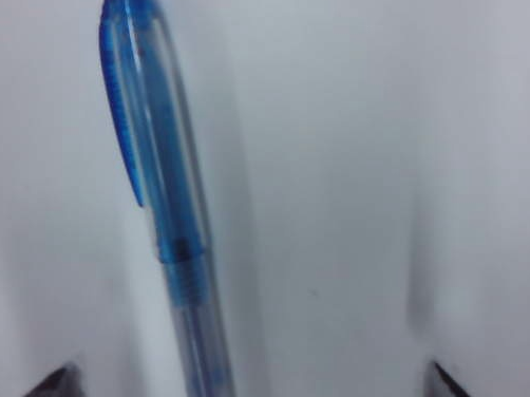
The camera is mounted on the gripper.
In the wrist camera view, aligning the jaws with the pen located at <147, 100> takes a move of 0.9 inches left and 1.6 inches up.
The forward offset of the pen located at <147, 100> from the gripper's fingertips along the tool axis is 1.6 inches.
